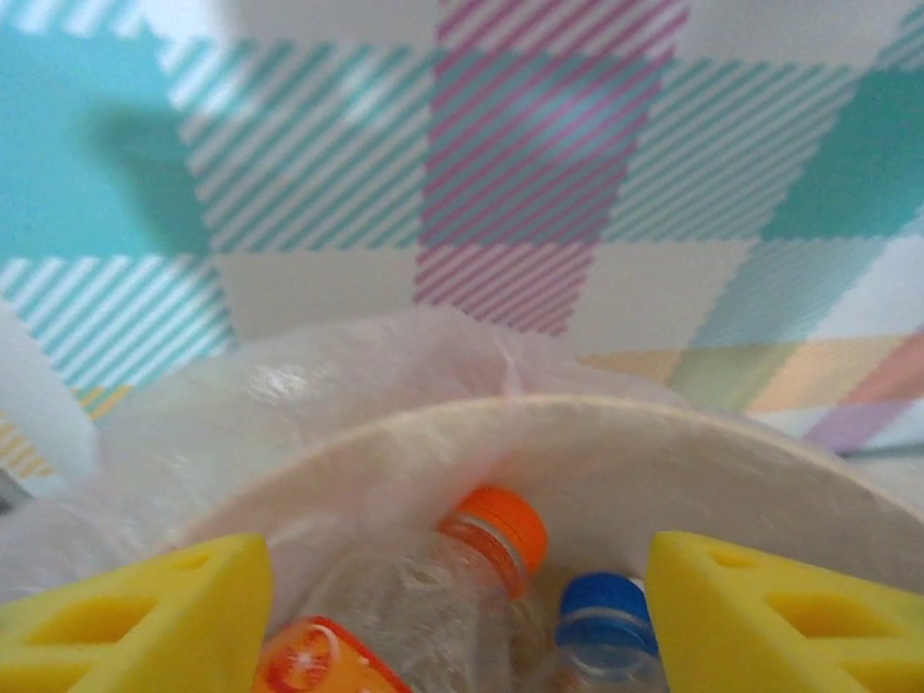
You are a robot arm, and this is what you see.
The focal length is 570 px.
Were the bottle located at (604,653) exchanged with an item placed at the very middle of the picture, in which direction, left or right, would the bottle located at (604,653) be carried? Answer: left
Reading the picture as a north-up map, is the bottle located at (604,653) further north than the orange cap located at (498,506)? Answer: no
